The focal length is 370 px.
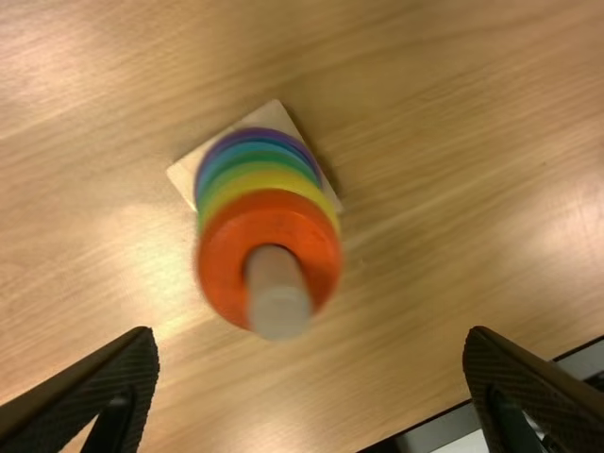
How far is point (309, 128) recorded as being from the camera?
10.00 inches

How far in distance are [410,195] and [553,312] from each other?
7.05 inches

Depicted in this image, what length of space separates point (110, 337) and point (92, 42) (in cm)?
19.9

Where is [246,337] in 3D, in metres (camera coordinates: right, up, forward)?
(-0.045, -0.087, 0.284)

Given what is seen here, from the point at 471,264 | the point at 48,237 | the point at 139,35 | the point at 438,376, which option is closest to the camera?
the point at 139,35

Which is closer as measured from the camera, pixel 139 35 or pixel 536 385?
pixel 536 385

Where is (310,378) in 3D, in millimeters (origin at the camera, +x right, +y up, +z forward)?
(4, -126, 302)

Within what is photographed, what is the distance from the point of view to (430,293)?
300 mm

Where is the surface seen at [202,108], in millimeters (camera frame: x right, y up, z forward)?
(-67, 76, 240)

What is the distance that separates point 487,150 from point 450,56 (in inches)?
2.94

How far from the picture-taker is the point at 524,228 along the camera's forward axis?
299mm

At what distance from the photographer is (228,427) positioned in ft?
0.988

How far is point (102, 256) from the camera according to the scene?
0.253 meters

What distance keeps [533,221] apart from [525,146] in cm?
6.2

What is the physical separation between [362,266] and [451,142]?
113 millimetres

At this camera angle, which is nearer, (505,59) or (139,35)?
(139,35)

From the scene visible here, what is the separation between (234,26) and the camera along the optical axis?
0.231 m

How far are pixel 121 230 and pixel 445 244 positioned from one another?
0.789ft

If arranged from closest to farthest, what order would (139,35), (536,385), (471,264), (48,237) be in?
(536,385)
(139,35)
(48,237)
(471,264)

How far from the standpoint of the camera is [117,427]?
0.217ft

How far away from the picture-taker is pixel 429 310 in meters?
0.304

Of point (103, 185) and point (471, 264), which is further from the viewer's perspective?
point (471, 264)

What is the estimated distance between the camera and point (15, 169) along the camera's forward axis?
9.13 inches
